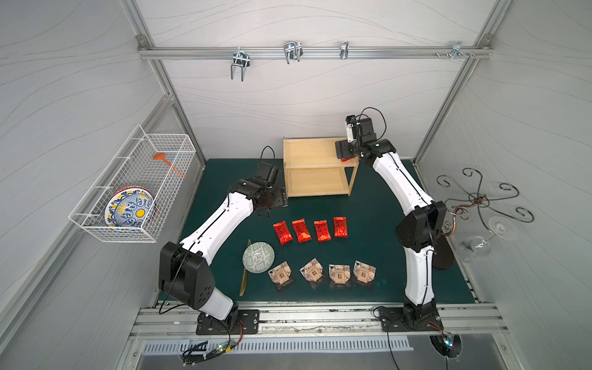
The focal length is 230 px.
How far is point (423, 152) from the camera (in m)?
1.200
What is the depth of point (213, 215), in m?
0.509
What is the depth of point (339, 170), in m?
1.171
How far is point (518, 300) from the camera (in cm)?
70.3
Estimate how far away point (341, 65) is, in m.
0.885
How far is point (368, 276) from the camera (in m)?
0.844
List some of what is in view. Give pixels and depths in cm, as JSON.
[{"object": "wine glass", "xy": [501, 228], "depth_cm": 60.0}, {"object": "green patterned bowl", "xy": [258, 257], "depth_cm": 88.3}, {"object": "metal scroll glass holder", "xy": [471, 182], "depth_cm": 72.9}, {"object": "metal loop hook", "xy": [293, 48], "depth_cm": 77.9}, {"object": "aluminium top rail", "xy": [306, 52], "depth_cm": 80.0}, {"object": "metal clamp hook", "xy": [457, 51], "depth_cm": 78.0}]
